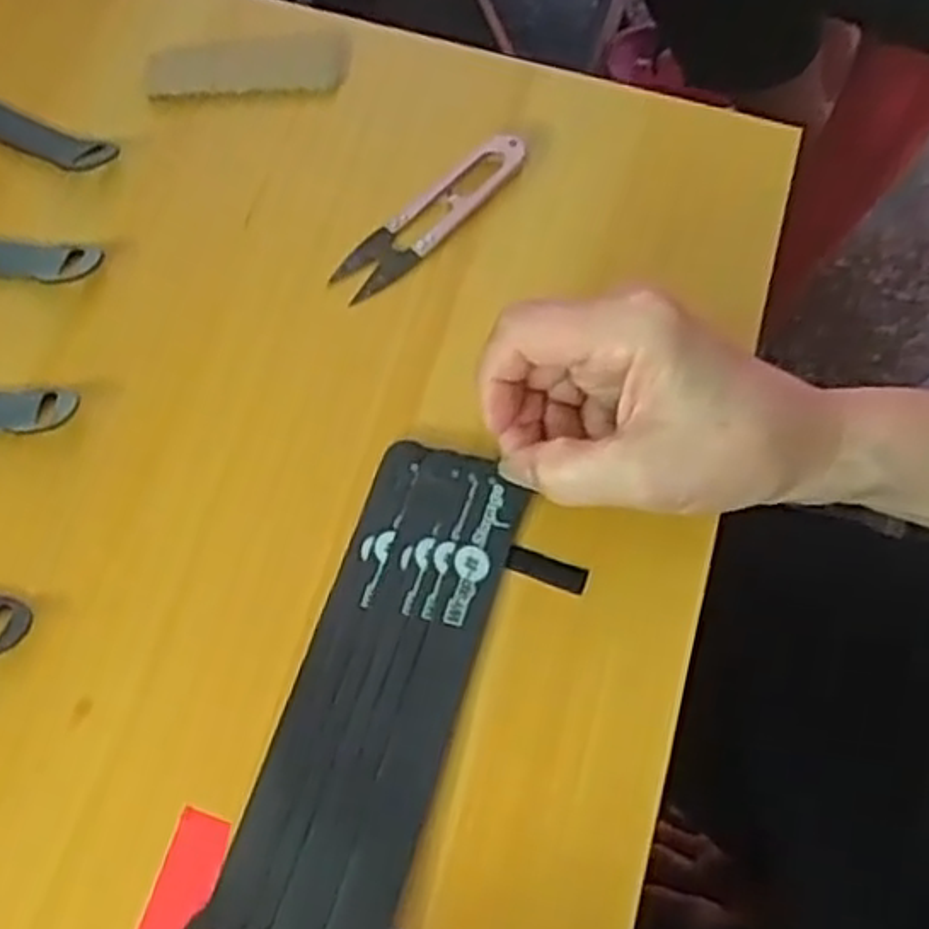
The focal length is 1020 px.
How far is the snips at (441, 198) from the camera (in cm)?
42.5
